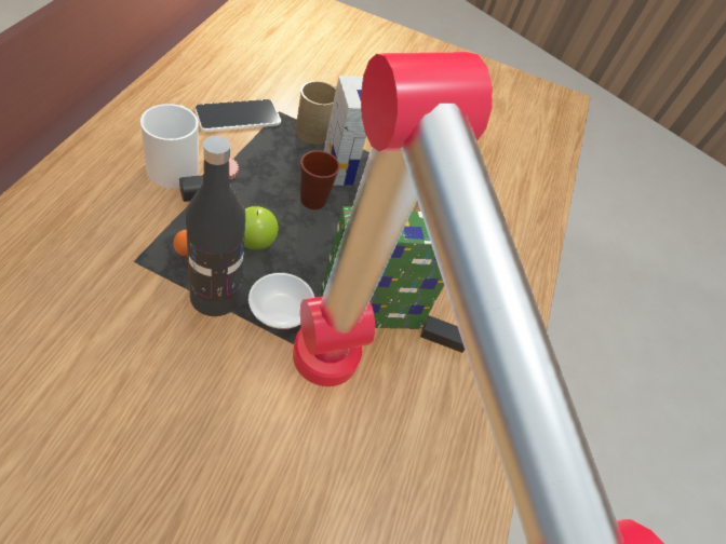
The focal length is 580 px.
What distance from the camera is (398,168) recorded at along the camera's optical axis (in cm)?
50.2

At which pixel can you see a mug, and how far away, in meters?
(170,153), 0.935 meters

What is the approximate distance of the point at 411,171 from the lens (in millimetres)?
453

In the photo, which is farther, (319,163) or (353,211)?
(319,163)

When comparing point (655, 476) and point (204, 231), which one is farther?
point (655, 476)

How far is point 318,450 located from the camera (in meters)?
0.771

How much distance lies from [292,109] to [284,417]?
0.670m

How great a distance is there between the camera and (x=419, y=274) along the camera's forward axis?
804 mm

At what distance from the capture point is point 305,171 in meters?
0.962

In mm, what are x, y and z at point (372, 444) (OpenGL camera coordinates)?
(12, -235, -793)

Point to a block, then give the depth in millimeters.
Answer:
[442,334], 900 millimeters

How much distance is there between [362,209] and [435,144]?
0.475 ft

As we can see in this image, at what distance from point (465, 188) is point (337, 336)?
37.1 cm

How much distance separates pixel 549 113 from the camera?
1.372 metres

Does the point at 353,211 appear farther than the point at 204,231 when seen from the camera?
No

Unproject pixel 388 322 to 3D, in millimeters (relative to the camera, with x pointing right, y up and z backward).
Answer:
(39, -77, -897)

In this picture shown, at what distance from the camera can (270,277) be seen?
0.895m

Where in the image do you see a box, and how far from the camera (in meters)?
(346, 128), 0.977 meters

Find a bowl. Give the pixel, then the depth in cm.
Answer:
(279,299), 89.8 cm

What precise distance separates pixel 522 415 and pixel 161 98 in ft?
3.297

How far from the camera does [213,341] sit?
835mm
